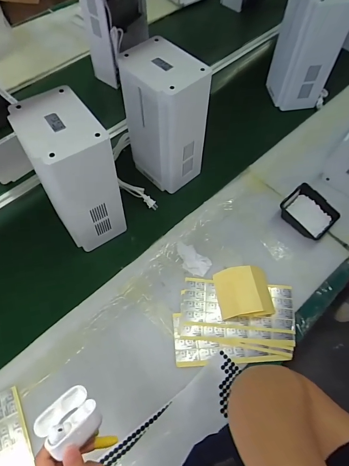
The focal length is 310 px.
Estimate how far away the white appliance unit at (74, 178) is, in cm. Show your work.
Edge pixels: (39, 93), (114, 237)
True size ≈ 39.2 cm
Size in the image = √((114 − 39)² + (237 − 93)²) = 162 px
Distance = focal length × true size / size in the image = 310 × 39.2 / 162 = 75.0 cm
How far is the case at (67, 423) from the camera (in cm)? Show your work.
Edge pixels: (44, 446), (96, 403)
True size ≈ 7.2 cm
Size in the image = √((96 − 44)² + (446 − 403)²) = 67 px
Distance = focal length × true size / size in the image = 310 × 7.2 / 67 = 33.3 cm
